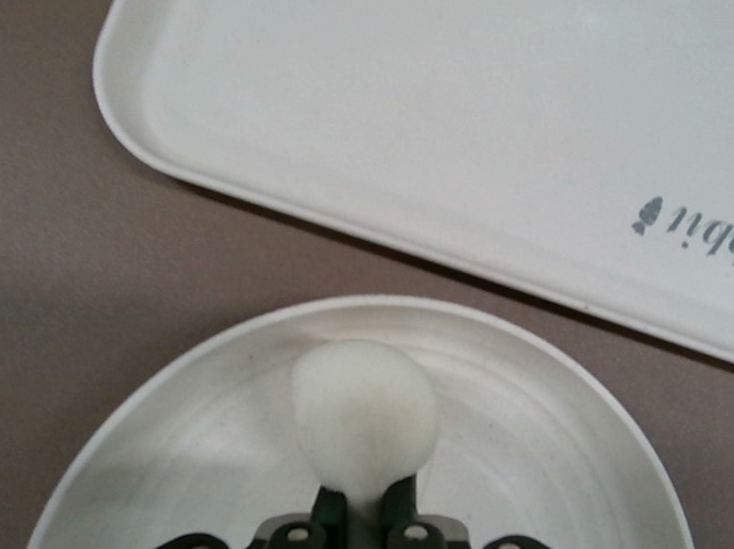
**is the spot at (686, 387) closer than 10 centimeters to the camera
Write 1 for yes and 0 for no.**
0

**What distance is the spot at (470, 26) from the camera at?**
20.3 centimeters

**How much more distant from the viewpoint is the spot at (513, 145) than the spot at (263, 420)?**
2.7 centimeters

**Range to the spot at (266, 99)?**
19.3 centimeters

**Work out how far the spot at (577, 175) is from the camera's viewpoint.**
20.0 centimeters

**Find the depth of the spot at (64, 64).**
19.1 centimeters

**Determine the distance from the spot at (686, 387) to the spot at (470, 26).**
15.2 centimeters

